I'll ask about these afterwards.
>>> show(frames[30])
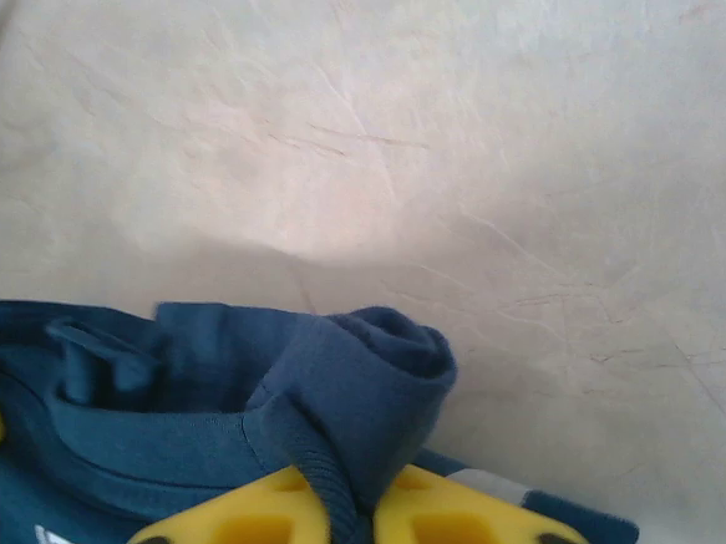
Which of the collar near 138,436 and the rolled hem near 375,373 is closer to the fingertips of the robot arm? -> The rolled hem.
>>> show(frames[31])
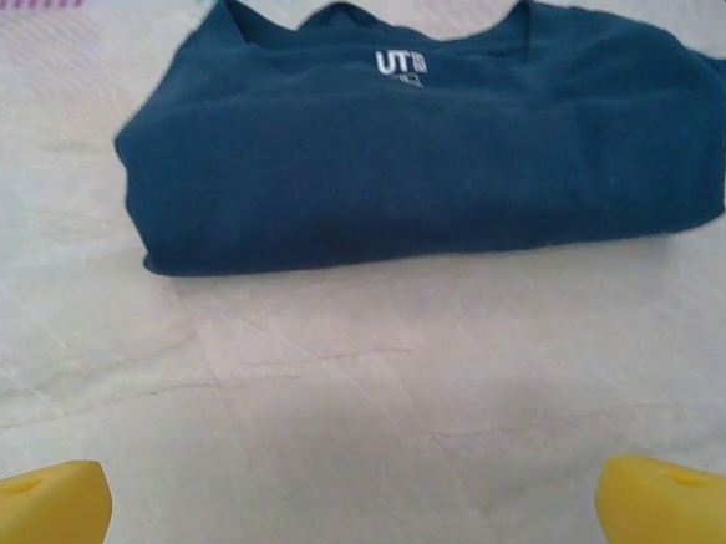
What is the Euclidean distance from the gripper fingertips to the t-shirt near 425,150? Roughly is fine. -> Roughly 13 cm.
